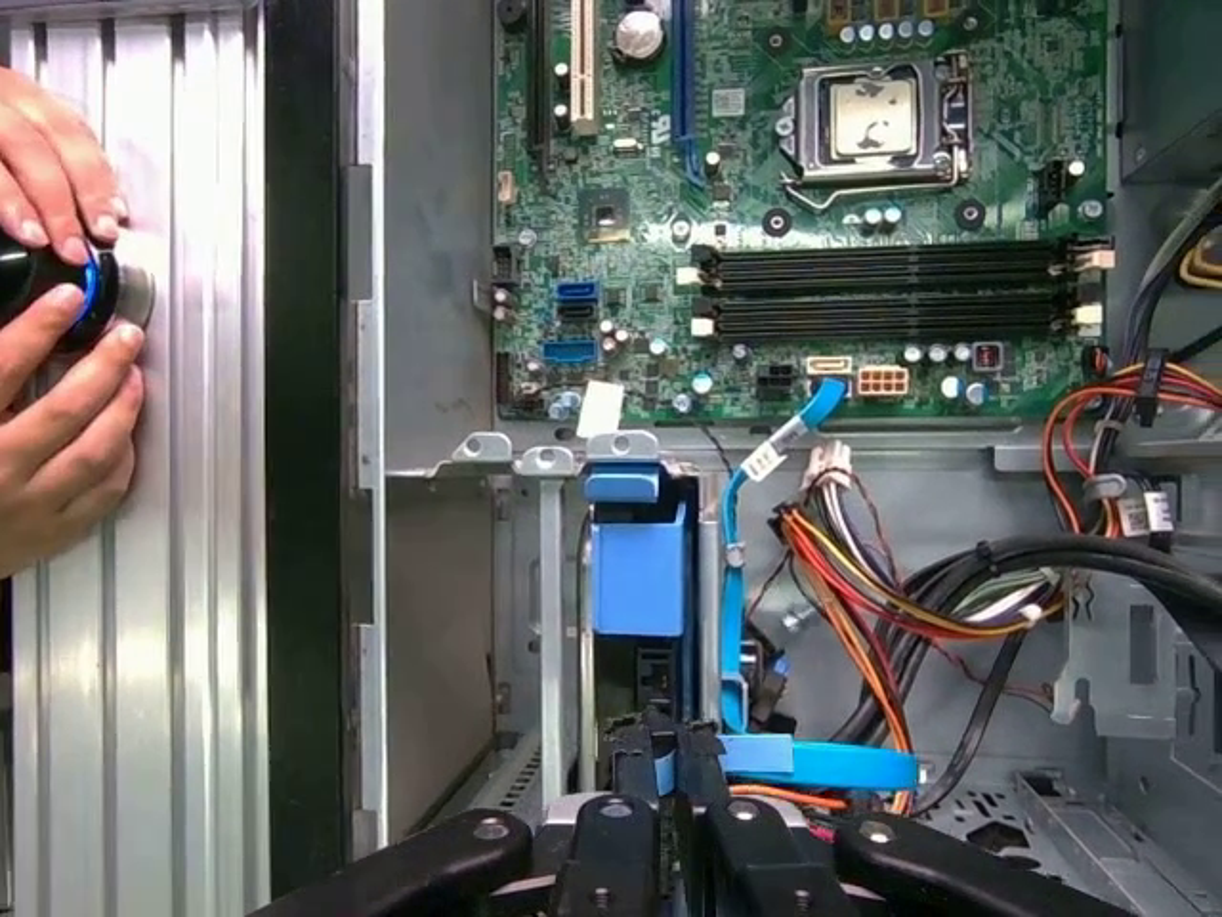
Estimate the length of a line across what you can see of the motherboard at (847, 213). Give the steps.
Physical size ≈ 25.1 cm
Opposite edges: (495, 213), (1108, 213)
Size in the image = 1108 − 495 = 613 px
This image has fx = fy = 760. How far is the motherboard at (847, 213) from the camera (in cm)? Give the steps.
Distance = focal length × physical size / size in the image = 760 × 25.1 / 613 = 31.1 cm
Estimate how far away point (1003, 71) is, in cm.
30.1
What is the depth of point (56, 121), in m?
0.352
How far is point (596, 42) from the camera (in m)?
0.322
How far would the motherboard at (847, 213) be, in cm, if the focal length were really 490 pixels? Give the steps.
Distance = focal length × physical size / size in the image = 490 × 25.1 / 613 = 20.1 cm
